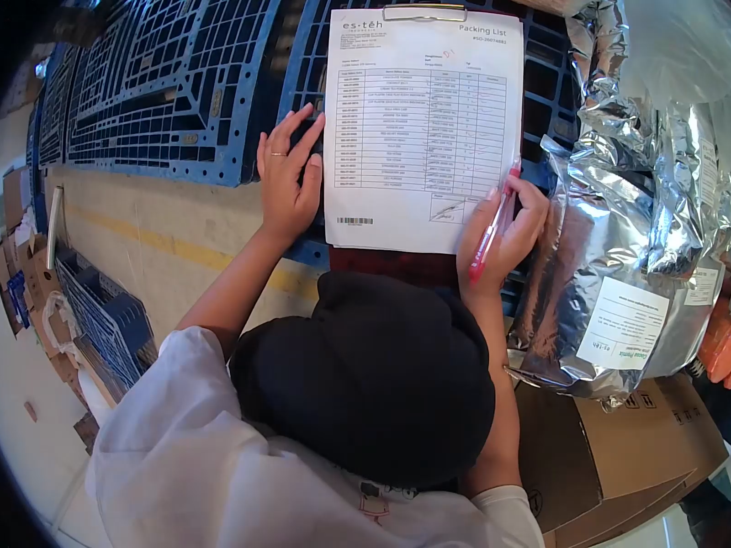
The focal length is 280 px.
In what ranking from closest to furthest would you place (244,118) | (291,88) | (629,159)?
(629,159) < (291,88) < (244,118)

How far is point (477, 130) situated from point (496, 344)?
235mm

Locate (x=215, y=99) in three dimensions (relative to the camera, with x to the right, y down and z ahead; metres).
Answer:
(-0.230, -0.254, 0.314)

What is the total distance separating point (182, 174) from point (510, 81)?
19.32 inches

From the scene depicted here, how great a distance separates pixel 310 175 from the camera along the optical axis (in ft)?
0.939

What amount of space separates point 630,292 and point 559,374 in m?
0.107

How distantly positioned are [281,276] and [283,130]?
0.376 m

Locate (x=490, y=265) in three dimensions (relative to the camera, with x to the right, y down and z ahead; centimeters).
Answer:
(11.9, -0.8, 24.9)

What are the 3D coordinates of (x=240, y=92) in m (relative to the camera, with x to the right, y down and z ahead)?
(-0.181, -0.249, 0.303)

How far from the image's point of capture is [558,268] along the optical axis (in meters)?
0.229

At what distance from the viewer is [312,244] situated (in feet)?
1.192

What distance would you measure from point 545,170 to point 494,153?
0.208ft

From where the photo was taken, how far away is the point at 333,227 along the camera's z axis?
1.100 feet

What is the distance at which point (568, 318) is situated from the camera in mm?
211

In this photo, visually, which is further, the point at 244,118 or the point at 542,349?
the point at 244,118

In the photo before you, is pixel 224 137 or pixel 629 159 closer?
pixel 629 159

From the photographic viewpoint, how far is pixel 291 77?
0.278 meters

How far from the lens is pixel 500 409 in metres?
0.265

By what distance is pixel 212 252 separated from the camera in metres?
0.618

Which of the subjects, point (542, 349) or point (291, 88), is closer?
point (542, 349)

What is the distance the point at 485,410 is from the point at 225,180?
0.457 metres

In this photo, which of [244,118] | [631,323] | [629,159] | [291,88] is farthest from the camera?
[244,118]

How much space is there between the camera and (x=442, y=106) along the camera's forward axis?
251 millimetres
